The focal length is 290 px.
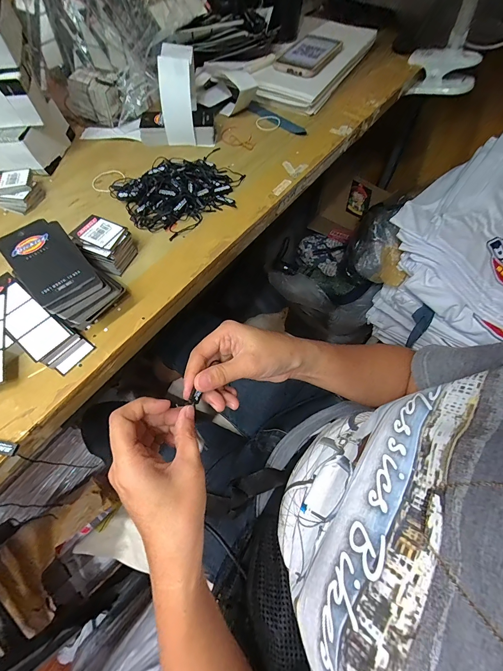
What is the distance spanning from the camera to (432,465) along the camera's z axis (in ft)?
0.642

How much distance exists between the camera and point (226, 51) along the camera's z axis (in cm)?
52.0

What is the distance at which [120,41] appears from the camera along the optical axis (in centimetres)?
49.7

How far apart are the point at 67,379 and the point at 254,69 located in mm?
589

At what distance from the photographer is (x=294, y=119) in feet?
1.624

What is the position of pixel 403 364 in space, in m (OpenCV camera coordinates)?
(0.173, 0.034, 0.336)

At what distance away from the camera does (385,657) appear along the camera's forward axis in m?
0.154

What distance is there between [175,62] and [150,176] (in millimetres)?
165

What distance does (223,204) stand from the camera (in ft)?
1.269

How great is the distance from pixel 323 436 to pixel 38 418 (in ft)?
0.914

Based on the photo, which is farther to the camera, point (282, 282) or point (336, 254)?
point (336, 254)

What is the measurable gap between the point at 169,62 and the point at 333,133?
0.856 feet

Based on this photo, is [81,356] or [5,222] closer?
[81,356]

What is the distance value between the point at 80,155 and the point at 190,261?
28.3 centimetres

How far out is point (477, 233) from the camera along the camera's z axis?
0.689 metres

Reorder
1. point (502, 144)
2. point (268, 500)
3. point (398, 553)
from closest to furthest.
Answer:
point (398, 553), point (268, 500), point (502, 144)

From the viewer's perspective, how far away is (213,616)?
0.217 m

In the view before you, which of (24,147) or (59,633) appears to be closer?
(24,147)

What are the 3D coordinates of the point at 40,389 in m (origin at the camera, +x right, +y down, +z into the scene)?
(-0.190, 0.049, 0.264)

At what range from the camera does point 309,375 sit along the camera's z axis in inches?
11.93

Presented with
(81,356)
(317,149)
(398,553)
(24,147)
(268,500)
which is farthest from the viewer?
(317,149)

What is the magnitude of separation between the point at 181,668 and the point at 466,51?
98.1 cm

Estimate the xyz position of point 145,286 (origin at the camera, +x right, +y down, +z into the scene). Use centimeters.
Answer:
(-11.6, -5.3, 32.0)
